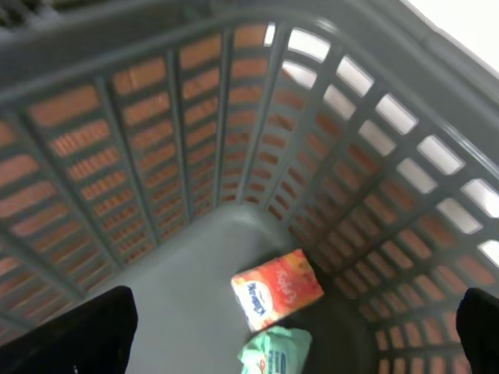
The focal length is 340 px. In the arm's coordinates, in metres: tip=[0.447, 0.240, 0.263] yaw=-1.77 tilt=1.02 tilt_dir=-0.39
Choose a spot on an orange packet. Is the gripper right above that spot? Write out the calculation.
Orange packet: pixel (278, 289)
Going straight down, the gripper lands at: (215, 359)
Error right in the picture ~ 0.048 m
Error up in the picture ~ 0.059 m
Picture right, in the arm's axes = (cos(yaw), sin(yaw)) = (cos(-1.77), sin(-1.77)) = (-0.198, -0.980)
Picture up, in the arm's axes = (-sin(yaw), cos(yaw)) = (0.980, -0.198)
Move = error right * picture right + error up * picture up = 0.048 * (-0.198, -0.980) + 0.059 * (0.980, -0.198) = (0.048, -0.059) m
New position = tip + move = (0.447, 0.240) + (0.048, -0.059) = (0.495, 0.181) m
Length of the move = sqrt(0.048**2 + (-0.059)**2) = 0.076 m
Lined up (within 0.02 m)? 0.076 >= 0.02, so no
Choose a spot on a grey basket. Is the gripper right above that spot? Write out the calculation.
Grey basket: pixel (396, 156)
Going straight down, the gripper lands at: (215, 359)
Error right in the picture ~ 0.080 m
Error up in the picture ~ 0.104 m
Picture right, in the arm's axes = (cos(yaw), sin(yaw)) = (cos(-1.77), sin(-1.77)) = (-0.198, -0.980)
Picture up, in the arm's axes = (-sin(yaw), cos(yaw)) = (0.980, -0.198)
Move = error right * picture right + error up * picture up = 0.080 * (-0.198, -0.980) + 0.104 * (0.980, -0.198) = (0.086, -0.099) m
New position = tip + move = (0.447, 0.240) + (0.086, -0.099) = (0.533, 0.141) m
Length of the move = sqrt(0.086**2 + (-0.099)**2) = 0.131 m
Lined up (within 0.02 m)? 0.131 >= 0.02, so no
